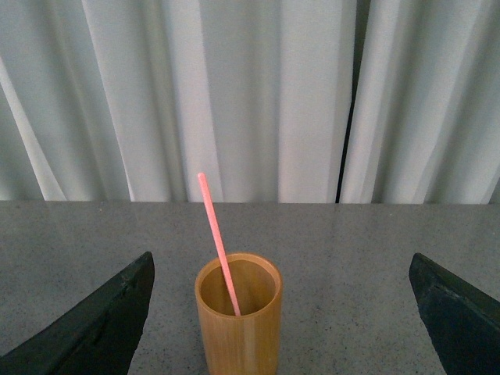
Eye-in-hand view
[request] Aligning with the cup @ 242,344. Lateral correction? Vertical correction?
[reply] left 1.5 cm and down 18.1 cm
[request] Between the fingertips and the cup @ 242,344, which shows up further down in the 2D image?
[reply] the cup @ 242,344
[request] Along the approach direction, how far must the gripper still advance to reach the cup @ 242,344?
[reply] around 9.2 cm
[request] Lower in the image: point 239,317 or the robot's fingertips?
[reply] point 239,317
